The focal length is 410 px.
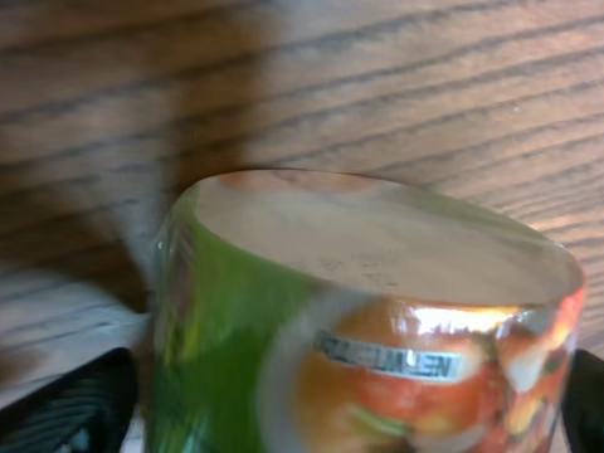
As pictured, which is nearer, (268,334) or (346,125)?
(268,334)

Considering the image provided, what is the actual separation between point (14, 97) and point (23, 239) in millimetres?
31

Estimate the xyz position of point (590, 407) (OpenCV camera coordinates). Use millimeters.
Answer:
(58, 37, 76)

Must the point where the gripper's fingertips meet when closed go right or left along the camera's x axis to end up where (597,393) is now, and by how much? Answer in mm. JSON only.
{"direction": "right", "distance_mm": 49}

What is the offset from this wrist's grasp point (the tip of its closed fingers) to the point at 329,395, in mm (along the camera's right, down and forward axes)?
(-5, -9, -34)

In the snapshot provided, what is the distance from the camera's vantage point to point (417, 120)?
0.342 feet

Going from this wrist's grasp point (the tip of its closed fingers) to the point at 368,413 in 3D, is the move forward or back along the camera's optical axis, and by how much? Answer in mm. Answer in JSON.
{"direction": "back", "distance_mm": 34}

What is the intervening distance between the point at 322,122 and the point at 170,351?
6.0cm

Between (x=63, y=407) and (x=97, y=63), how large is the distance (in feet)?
0.205

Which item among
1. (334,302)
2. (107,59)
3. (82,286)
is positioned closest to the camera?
(334,302)

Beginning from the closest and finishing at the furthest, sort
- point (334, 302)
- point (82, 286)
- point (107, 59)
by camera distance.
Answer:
point (334, 302)
point (107, 59)
point (82, 286)

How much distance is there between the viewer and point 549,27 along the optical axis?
0.330ft

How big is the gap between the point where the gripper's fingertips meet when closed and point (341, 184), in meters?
0.046

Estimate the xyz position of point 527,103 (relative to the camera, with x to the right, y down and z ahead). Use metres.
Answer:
(0.064, -0.035, 0.110)

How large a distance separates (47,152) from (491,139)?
109mm

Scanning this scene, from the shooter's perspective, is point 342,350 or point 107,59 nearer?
point 342,350

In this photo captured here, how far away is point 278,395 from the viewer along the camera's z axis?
0.063 metres

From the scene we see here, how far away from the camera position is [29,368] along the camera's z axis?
0.111 metres

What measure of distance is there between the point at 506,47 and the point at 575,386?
0.274 feet

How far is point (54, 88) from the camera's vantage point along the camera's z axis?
83 millimetres

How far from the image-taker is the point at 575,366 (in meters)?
0.082

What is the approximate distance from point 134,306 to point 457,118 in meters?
0.098

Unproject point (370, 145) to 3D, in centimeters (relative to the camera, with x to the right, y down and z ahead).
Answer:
(1.8, -2.1, 10.4)

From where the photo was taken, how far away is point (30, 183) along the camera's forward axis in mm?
90

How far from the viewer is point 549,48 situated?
0.103 m

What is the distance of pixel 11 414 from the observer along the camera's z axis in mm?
67
